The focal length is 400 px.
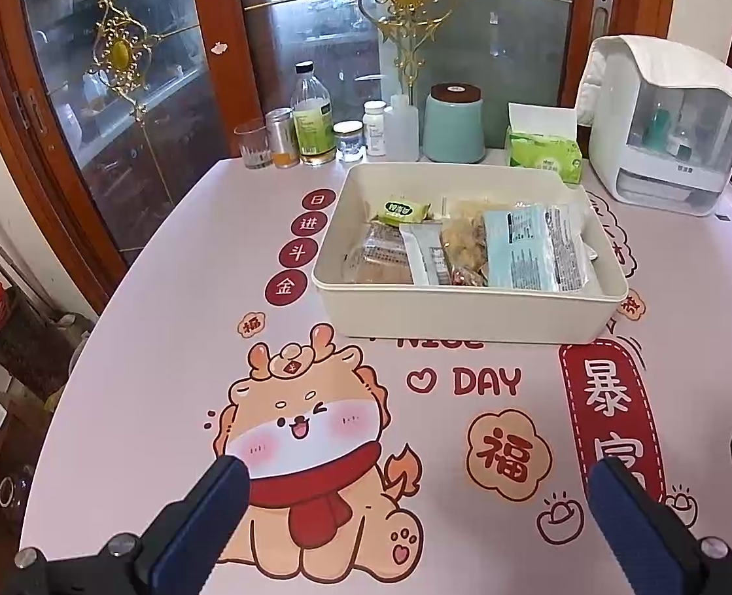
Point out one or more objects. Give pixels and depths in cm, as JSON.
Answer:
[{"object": "red banner", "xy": [610, 420], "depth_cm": 33.1}, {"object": "green tissue pack", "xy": [545, 148], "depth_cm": 60.8}, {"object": "pale blue packet", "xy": [519, 250], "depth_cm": 40.6}, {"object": "green label", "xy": [313, 116], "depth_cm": 66.6}, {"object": "small green-labelled packet", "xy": [405, 209], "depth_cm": 50.7}, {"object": "small white bottle", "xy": [376, 129], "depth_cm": 69.3}]

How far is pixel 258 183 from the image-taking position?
0.72 metres

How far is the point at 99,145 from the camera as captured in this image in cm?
87.6

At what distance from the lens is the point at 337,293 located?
0.38 meters

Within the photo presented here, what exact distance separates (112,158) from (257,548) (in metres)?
1.06

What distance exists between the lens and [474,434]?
345 mm

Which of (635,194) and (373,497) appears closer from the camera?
(373,497)

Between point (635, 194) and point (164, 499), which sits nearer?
point (164, 499)

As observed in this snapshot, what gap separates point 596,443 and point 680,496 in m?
0.11

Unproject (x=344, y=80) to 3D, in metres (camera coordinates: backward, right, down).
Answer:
(-0.709, -0.053, -0.427)

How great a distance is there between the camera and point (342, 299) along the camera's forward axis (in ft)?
1.27

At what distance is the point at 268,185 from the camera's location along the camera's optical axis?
71.1 centimetres

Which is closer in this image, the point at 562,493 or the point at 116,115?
the point at 562,493

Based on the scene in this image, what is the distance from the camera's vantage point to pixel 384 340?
17.05 inches

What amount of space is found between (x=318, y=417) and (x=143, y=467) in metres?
0.20

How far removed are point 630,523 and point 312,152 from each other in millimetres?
747

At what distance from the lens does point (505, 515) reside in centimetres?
28.8

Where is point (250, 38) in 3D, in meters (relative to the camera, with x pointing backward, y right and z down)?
(-0.654, -0.241, -0.516)
